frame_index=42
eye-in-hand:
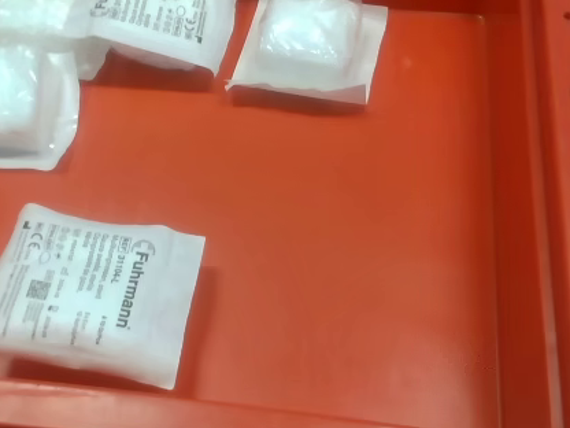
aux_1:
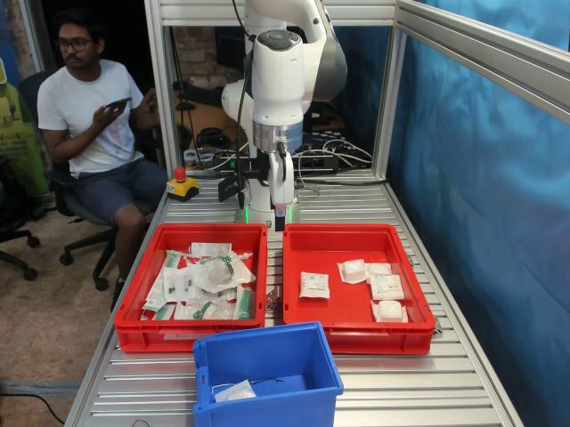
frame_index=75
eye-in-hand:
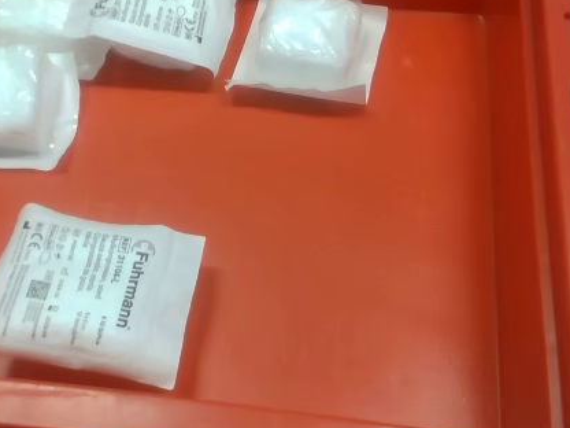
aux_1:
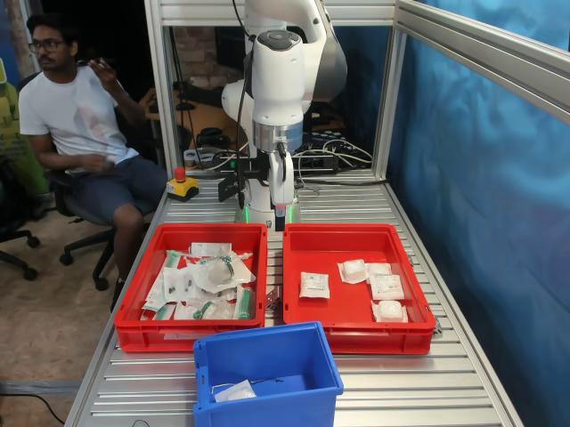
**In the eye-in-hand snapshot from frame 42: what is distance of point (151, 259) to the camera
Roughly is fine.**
Roughly 0.35 m from the viewpoint.

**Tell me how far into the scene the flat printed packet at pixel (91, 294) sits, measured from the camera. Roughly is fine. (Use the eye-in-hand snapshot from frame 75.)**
About 0.34 m.

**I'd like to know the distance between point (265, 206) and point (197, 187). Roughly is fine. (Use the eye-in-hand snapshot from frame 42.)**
About 0.03 m.

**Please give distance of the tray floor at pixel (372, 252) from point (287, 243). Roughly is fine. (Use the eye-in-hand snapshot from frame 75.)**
Approximately 0.04 m.

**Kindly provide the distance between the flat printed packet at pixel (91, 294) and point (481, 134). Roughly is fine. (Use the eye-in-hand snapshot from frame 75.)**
Around 0.21 m, point to point.

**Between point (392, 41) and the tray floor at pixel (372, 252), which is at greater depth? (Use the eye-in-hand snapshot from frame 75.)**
Point (392, 41) is the more distant one.

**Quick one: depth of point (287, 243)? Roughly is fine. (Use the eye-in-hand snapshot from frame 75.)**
0.39 m or so.

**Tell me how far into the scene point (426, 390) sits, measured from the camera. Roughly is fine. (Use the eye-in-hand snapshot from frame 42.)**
I'd estimate 0.35 m.

